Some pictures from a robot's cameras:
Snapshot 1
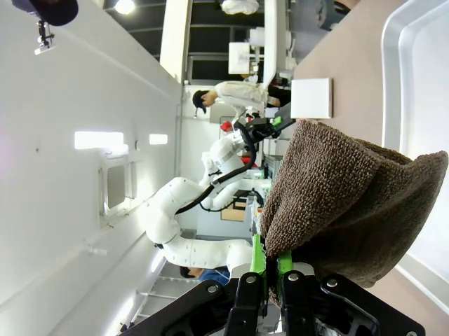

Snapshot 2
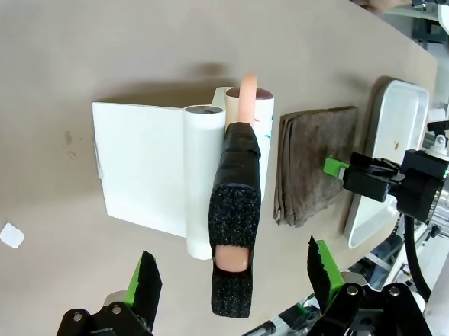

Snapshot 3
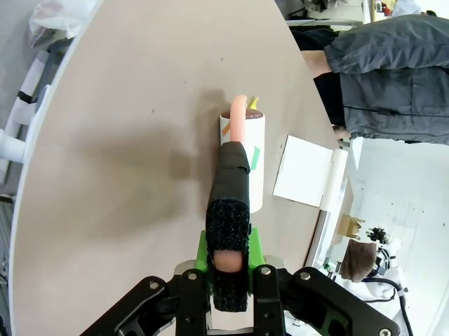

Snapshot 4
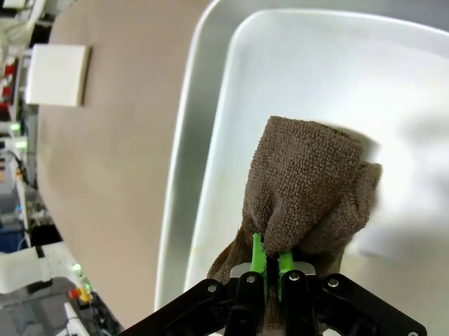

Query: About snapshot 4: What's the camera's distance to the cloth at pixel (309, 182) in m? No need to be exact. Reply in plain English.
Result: The distance from the camera to the cloth at pixel (309, 182) is 0.1 metres.
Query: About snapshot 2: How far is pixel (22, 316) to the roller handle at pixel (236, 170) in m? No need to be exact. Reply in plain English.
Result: The distance separating pixel (22, 316) and the roller handle at pixel (236, 170) is roughly 0.3 metres.
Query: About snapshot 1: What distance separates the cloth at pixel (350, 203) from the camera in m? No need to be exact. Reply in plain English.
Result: The range from the camera to the cloth at pixel (350, 203) is 0.1 metres.
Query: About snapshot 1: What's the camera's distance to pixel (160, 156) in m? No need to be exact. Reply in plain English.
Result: From the lens, pixel (160, 156) is about 4.6 metres away.
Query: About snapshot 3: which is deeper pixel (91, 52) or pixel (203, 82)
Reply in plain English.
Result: Seen from the camera, of pixel (91, 52) and pixel (203, 82) the further one is pixel (203, 82).
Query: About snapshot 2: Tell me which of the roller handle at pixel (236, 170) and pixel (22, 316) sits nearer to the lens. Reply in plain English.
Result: Between the roller handle at pixel (236, 170) and pixel (22, 316), the one more in the foreground is the roller handle at pixel (236, 170).
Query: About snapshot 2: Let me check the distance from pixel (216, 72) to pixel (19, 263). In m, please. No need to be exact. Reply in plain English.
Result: The 3D distance between pixel (216, 72) and pixel (19, 263) comes to 0.3 metres.
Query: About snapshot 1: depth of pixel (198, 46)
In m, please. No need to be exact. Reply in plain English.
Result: Pixel (198, 46) is at a depth of 4.9 metres.
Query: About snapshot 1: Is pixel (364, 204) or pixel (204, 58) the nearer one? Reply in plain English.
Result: When pixel (364, 204) and pixel (204, 58) are compared by distance to the camera, the closer is pixel (364, 204).
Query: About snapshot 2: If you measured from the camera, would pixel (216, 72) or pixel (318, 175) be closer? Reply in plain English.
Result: When pixel (216, 72) and pixel (318, 175) are compared by distance to the camera, the closer is pixel (216, 72).
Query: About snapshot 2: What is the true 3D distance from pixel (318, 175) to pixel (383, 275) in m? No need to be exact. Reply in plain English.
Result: The distance separating pixel (318, 175) and pixel (383, 275) is roughly 2.3 metres.
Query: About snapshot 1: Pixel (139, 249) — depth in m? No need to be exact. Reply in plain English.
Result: The camera sees pixel (139, 249) at a depth of 3.6 metres.
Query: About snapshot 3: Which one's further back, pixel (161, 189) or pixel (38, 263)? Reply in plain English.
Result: Of pixel (161, 189) and pixel (38, 263), the more remote from the camera is pixel (161, 189).
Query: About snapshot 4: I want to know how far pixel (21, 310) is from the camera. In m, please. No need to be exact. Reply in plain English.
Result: The camera depth at pixel (21, 310) is 2.2 metres.
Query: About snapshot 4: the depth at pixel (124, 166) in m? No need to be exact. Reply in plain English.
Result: The estimated depth of pixel (124, 166) from the camera is 0.3 metres.
